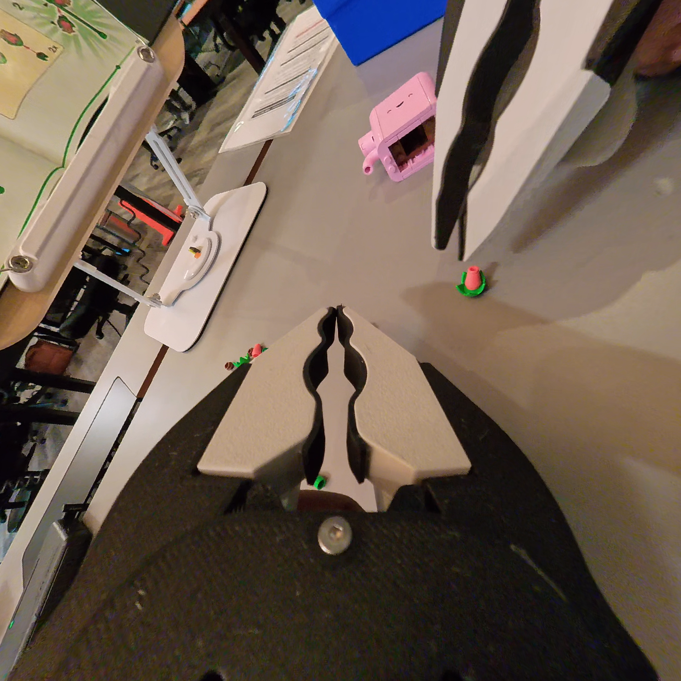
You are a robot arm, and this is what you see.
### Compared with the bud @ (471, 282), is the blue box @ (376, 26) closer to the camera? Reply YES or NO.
NO

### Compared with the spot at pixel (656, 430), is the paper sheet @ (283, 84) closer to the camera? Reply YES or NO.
NO

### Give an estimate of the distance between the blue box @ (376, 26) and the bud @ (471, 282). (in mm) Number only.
310

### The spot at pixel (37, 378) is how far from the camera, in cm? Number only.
141.0

